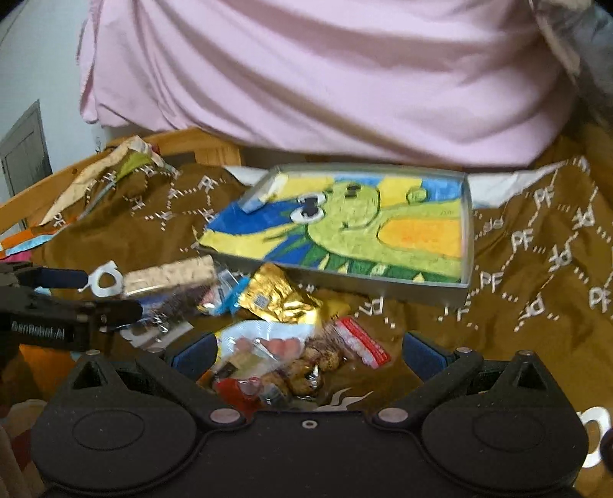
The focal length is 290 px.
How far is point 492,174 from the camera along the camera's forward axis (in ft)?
1.325

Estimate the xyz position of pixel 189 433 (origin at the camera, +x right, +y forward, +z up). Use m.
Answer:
(-0.025, 0.047, -0.034)

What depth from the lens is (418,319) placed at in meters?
0.261

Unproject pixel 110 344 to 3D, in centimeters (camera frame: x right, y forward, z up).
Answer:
(-21.6, 24.4, -8.6)

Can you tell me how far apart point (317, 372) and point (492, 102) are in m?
0.514

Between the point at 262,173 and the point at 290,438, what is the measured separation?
557mm

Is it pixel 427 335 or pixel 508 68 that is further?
pixel 508 68

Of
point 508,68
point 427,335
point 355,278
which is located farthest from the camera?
point 508,68

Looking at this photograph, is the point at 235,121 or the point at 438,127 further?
the point at 235,121

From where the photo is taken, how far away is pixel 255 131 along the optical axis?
494 millimetres

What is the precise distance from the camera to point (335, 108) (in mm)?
429

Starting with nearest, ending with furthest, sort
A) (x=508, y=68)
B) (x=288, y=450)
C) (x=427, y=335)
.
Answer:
(x=288, y=450), (x=427, y=335), (x=508, y=68)

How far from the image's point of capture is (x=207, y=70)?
0.461m

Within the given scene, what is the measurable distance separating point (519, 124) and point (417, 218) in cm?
29.8

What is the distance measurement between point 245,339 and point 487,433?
0.776 feet

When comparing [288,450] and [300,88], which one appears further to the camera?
[300,88]

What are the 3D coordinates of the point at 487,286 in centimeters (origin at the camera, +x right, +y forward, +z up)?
(20.7, 29.0, -2.6)

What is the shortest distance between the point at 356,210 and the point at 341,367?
264 millimetres

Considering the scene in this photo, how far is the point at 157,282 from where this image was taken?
31.7 centimetres

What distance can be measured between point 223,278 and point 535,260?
38.1 cm

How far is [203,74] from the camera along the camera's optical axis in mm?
466

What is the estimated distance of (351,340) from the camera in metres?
0.247

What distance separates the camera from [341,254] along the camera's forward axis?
35.9 cm
